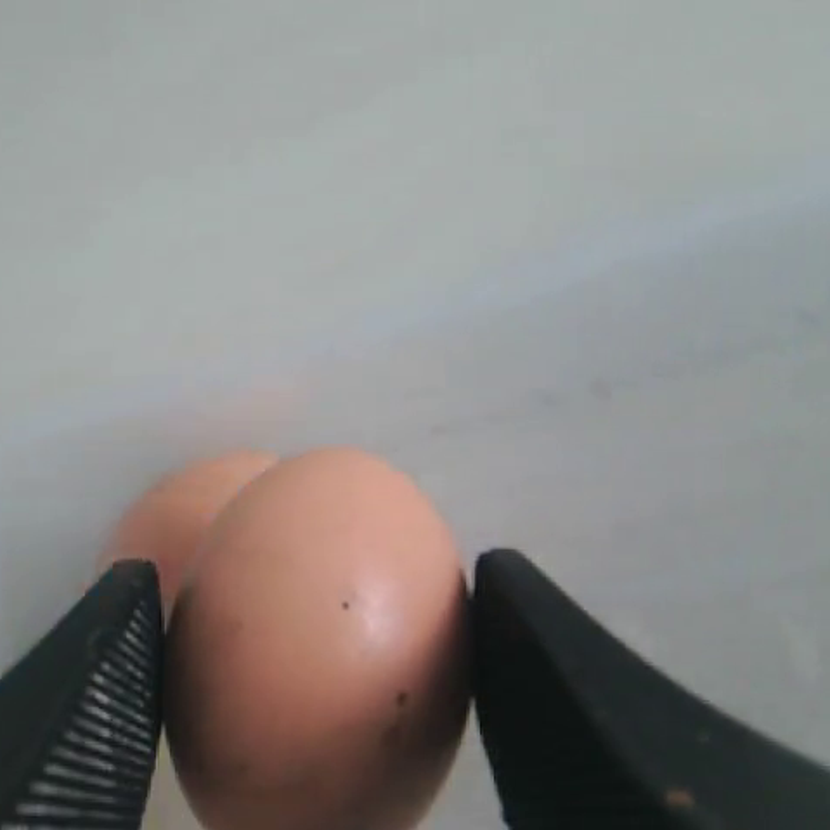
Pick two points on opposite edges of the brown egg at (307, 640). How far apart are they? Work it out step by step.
Actual size ≈ 3.8 cm
Edges: (168, 640), (465, 640)
Size in the image = 465 - 168 = 297 px
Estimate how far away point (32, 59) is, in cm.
27.3
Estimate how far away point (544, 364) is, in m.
0.192
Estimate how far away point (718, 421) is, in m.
0.178
